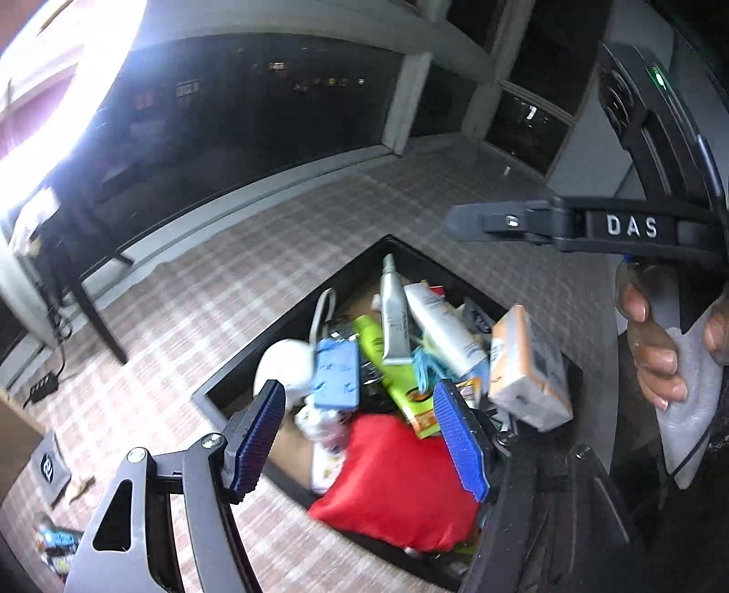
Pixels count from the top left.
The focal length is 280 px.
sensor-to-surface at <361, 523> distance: 16.5 centimeters.
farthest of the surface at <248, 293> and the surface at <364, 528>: The surface at <248, 293>.
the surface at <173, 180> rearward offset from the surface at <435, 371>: 4.6 centimeters.
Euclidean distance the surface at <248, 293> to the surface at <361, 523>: 31.1 centimeters.
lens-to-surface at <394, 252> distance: 40.7 centimeters.
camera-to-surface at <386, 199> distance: 57.7 centimeters.
